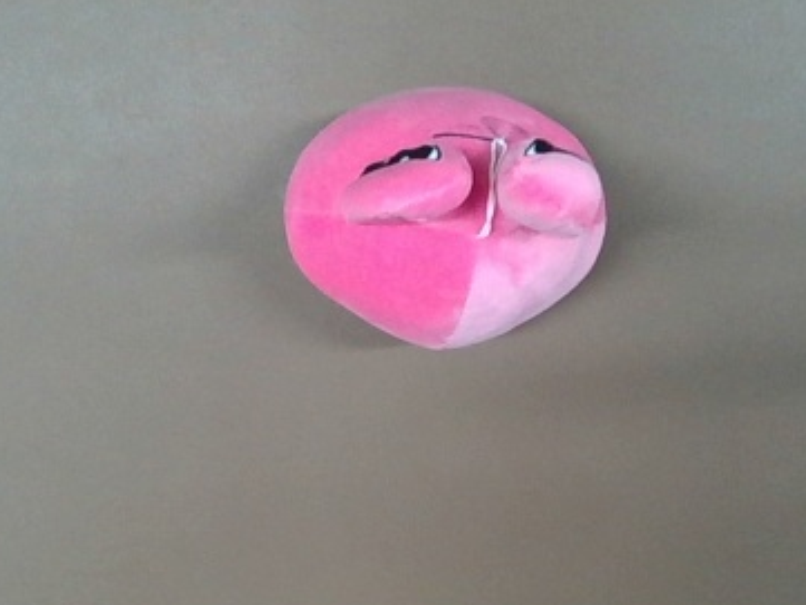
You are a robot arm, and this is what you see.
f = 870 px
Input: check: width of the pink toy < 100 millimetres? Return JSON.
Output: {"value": false}
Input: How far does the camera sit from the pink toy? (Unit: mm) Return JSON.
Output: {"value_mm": 411}
